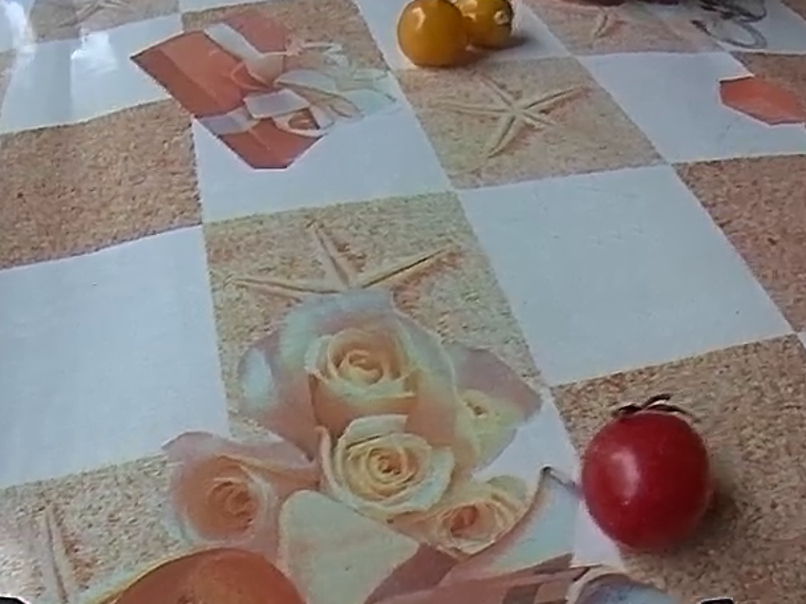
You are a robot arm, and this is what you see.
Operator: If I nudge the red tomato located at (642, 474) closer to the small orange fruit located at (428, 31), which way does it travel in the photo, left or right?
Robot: Left.
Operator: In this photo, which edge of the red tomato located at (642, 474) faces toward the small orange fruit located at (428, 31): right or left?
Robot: Left.
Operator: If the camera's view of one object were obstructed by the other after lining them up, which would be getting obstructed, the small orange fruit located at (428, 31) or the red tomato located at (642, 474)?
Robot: The small orange fruit.
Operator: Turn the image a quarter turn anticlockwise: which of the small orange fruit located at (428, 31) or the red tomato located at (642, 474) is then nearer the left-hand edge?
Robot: The small orange fruit.
